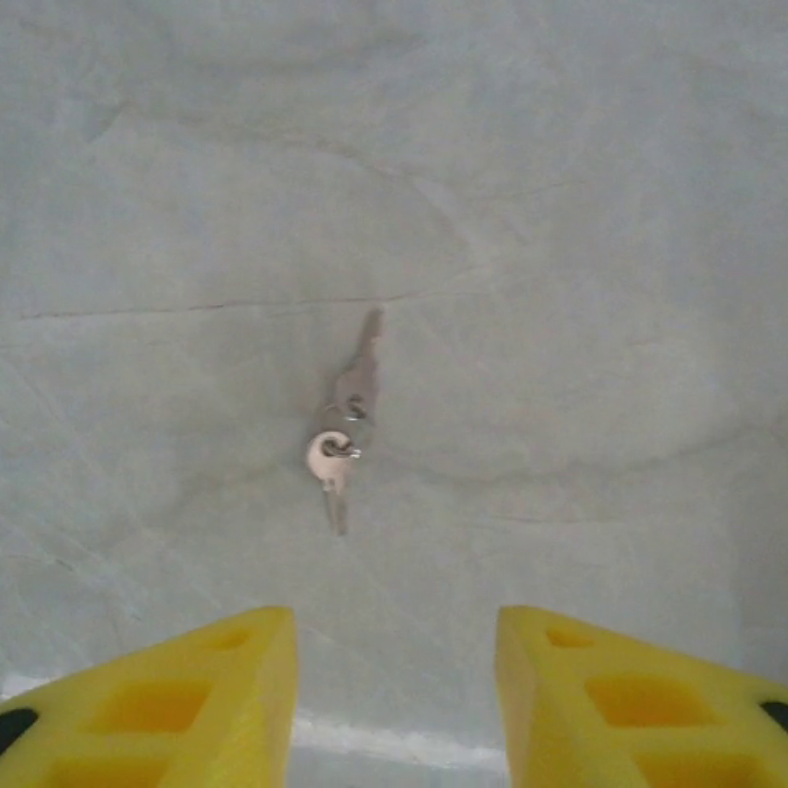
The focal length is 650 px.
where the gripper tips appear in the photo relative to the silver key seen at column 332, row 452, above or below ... below
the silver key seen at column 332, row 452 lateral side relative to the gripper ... left
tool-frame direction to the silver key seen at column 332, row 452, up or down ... down
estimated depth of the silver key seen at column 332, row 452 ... 18 centimeters
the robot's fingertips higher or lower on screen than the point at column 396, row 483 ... lower
